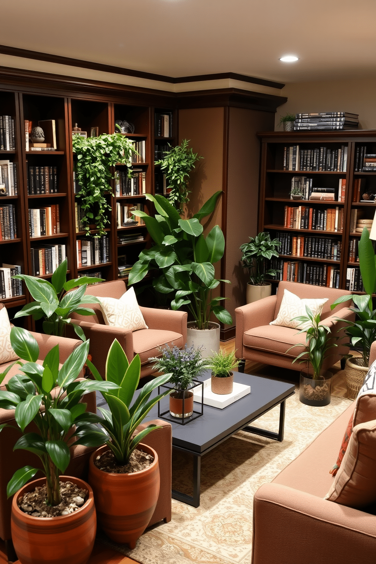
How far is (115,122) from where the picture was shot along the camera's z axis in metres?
5.07

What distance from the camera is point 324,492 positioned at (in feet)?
7.14

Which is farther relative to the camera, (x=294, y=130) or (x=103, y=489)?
(x=294, y=130)

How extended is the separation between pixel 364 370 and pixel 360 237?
1.64 metres

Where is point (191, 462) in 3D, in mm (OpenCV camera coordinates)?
(24, 1069, 3326)

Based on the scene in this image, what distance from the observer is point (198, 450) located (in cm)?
280

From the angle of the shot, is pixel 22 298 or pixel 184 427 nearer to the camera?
pixel 184 427

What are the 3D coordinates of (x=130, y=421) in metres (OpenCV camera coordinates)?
(-0.24, 0.59, 2.37)

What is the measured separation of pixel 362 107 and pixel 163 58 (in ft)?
7.03

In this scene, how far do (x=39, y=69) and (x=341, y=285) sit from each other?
3.26m

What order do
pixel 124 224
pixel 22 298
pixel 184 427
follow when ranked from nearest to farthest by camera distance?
pixel 184 427, pixel 22 298, pixel 124 224

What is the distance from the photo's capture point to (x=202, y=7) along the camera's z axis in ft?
9.68

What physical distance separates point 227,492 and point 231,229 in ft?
9.77

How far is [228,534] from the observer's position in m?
2.65

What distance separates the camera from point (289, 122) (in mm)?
5500

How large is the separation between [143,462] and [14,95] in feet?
9.26

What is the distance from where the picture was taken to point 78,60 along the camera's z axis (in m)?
4.39

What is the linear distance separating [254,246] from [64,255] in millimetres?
1854

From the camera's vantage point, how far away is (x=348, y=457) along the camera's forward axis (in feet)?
5.95

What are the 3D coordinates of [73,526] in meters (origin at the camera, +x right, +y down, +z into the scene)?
(-0.43, 0.92, 2.12)

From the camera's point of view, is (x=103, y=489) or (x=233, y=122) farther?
(x=233, y=122)

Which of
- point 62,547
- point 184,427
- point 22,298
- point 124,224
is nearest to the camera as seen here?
point 62,547

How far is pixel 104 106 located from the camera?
15.8 ft
